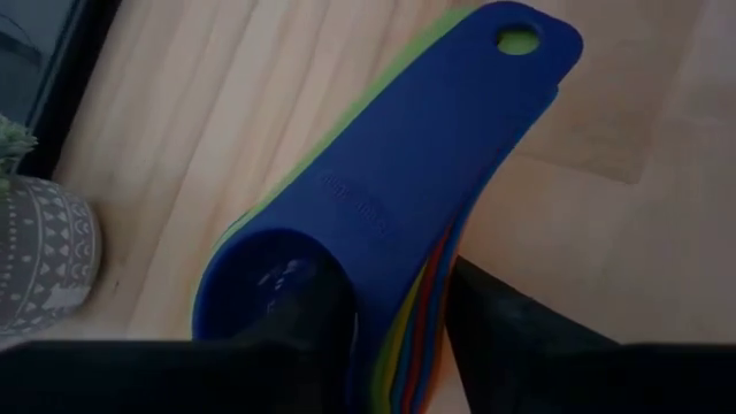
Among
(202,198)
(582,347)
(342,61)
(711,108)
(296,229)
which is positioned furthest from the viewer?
(202,198)

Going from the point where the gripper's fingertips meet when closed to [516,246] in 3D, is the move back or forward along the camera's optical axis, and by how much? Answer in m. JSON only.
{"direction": "forward", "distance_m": 0.032}

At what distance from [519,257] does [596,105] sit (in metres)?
0.064

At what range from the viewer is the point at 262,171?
0.195 metres

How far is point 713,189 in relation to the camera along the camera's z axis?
12.1 centimetres

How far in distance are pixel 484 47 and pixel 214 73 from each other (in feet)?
0.610

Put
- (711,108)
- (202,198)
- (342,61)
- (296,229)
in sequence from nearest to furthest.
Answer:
(296,229) < (711,108) < (342,61) < (202,198)

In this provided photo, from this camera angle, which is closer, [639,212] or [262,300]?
[262,300]

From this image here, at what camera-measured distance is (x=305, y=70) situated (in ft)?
0.641

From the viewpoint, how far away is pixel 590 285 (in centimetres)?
13.0

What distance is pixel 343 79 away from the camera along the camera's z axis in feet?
0.608

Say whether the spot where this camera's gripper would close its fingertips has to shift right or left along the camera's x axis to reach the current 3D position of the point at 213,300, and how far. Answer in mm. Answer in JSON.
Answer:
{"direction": "left", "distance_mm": 53}

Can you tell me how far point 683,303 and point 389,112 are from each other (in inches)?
4.53

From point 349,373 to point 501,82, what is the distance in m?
0.074

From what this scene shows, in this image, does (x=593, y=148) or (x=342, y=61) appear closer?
(x=593, y=148)

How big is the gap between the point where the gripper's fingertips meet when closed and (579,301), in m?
0.069

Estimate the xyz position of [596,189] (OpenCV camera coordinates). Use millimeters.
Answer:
(82, -8, 135)

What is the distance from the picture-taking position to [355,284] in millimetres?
81

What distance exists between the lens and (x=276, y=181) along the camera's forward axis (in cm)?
19.1

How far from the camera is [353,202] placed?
3.36 inches

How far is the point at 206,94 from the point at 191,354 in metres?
0.220

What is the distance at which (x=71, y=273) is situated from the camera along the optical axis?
0.206 metres

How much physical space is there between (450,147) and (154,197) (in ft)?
0.674

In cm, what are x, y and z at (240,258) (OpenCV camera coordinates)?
(-3.5, 1.3, 10.1)

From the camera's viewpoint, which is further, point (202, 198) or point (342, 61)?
point (202, 198)

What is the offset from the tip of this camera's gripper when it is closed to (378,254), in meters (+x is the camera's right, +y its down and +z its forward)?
(-0.008, -0.010, -0.029)

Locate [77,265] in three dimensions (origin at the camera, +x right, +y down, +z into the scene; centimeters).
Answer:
(-16.7, 3.1, 20.9)
